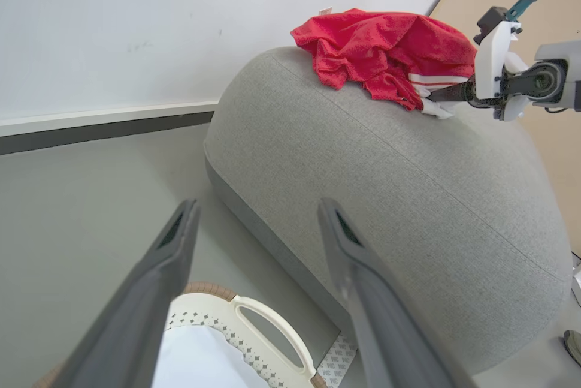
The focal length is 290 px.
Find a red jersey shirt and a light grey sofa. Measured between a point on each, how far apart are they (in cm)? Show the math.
Red jersey shirt: pixel (383, 46), depth ~ 39.4 cm
Light grey sofa: pixel (377, 178), depth ~ 37.2 cm
Difference in the image plane ~ 18.1 cm
Depth difference = 39.4 - 37.2 = 2.2 cm
Distance = sqrt(difference in the image plane**2 + depth difference**2) = sqrt(18.1**2 + 2.2**2) = 18.2 cm
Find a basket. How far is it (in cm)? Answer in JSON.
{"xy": [233, 310], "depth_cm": 33.0}
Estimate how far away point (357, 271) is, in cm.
7.7
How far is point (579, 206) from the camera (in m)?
1.286
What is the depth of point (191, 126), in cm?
81.5
